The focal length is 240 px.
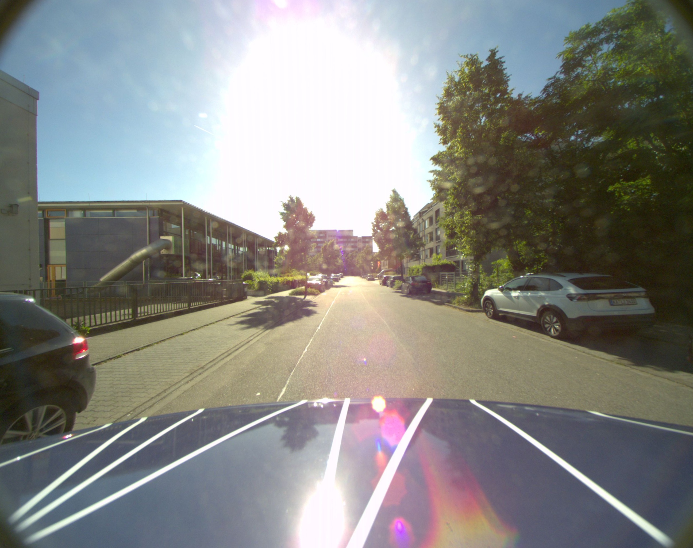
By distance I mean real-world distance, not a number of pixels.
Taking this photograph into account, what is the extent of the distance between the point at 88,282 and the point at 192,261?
812cm

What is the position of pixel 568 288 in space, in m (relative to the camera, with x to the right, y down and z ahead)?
(5.05, 0.26, 5.57)

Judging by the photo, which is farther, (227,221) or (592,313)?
(227,221)

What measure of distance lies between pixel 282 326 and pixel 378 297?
35.8 feet

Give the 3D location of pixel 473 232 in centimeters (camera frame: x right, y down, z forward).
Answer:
(460, -163, 890)

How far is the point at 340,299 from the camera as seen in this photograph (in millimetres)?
16273

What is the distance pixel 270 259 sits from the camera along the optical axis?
135ft

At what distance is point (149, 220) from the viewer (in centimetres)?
1831

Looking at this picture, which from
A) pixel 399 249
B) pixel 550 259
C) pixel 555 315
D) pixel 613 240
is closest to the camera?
pixel 555 315

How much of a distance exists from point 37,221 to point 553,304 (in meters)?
16.7

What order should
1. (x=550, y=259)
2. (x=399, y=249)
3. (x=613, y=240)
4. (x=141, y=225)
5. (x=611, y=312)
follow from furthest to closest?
(x=399, y=249), (x=141, y=225), (x=550, y=259), (x=613, y=240), (x=611, y=312)

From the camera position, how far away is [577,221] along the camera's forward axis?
975cm

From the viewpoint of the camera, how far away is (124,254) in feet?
60.3

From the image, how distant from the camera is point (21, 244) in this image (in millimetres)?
8473

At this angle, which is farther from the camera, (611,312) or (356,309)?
(356,309)

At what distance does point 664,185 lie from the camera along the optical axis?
685 cm

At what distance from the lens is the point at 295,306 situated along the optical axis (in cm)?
1331

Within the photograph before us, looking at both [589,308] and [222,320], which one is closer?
[589,308]

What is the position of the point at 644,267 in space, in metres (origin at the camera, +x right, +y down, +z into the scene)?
(9.12, -0.26, 7.48)

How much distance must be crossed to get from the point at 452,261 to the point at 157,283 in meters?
33.0

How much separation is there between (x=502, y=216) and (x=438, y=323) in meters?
5.00

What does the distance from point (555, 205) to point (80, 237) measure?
99.6ft

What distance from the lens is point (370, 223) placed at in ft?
85.2
